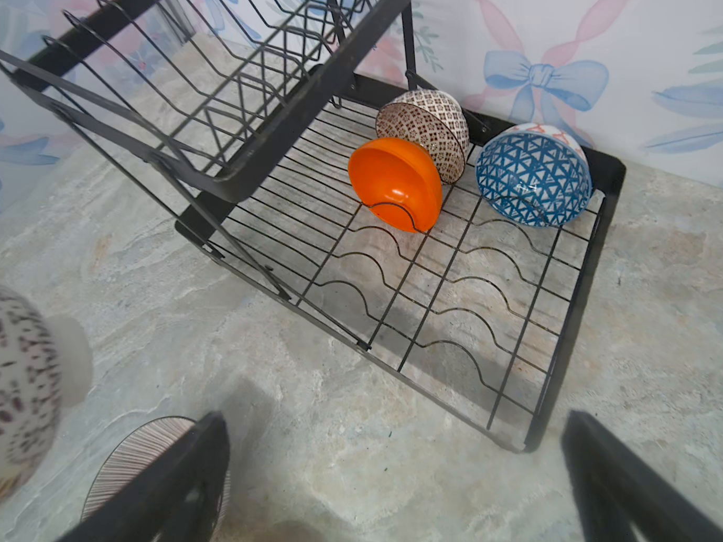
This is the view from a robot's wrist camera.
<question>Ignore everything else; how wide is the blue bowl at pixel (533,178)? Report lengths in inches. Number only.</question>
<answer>4.3</answer>
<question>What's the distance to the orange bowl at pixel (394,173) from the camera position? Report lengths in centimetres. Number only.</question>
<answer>39.8</answer>
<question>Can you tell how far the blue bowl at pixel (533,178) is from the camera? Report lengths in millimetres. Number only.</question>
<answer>350</answer>
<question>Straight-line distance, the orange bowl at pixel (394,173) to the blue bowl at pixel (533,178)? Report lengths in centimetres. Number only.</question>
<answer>14.8</answer>
